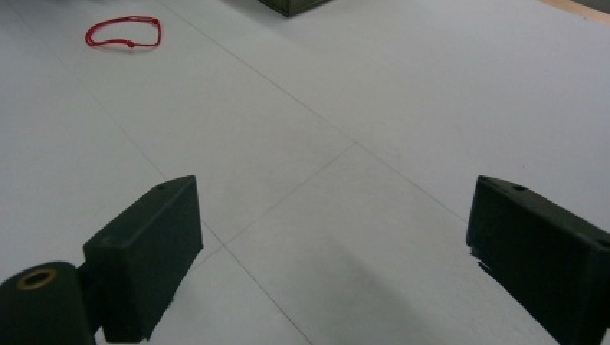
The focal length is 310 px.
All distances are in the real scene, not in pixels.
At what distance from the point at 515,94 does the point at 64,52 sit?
31.5 centimetres

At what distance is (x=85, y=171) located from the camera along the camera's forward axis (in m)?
0.157

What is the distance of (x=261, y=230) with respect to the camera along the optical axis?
14.5 centimetres

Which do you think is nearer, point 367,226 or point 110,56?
point 367,226

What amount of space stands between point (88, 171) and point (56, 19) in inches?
6.24

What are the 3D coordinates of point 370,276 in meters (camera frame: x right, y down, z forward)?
(0.029, 0.046, 0.136)

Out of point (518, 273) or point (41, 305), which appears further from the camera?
point (518, 273)

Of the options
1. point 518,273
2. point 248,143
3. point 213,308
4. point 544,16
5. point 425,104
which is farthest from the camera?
point 544,16

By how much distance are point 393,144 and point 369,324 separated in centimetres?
10.1

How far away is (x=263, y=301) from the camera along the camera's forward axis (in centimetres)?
12.6

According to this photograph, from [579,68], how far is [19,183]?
378 mm

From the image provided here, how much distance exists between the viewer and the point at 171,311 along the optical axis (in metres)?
0.121

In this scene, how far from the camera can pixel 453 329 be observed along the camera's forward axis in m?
0.125

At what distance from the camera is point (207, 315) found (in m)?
0.122

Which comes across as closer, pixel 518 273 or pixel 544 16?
pixel 518 273

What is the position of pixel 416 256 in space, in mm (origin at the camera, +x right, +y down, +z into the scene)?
(51, 39, 143)

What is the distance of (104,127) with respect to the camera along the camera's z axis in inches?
6.88

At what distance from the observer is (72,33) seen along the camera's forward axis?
0.225 meters

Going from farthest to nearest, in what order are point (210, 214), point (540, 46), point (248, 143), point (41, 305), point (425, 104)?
point (540, 46) > point (425, 104) > point (248, 143) > point (210, 214) > point (41, 305)

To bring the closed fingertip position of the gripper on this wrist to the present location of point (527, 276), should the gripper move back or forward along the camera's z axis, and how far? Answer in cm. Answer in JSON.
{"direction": "back", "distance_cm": 3.8}

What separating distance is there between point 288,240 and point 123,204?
8.0 cm

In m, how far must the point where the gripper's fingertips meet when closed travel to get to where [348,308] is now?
0.052

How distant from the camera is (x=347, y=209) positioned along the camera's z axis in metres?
0.155

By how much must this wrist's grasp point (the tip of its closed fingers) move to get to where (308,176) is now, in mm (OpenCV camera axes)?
(-7, -4, 53)

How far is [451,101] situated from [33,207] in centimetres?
24.3

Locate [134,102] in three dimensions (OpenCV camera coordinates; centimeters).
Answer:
(-10.3, -4.2, 18.8)

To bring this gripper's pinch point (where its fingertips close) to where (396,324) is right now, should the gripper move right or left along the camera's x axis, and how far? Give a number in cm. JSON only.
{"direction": "right", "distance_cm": 2.8}
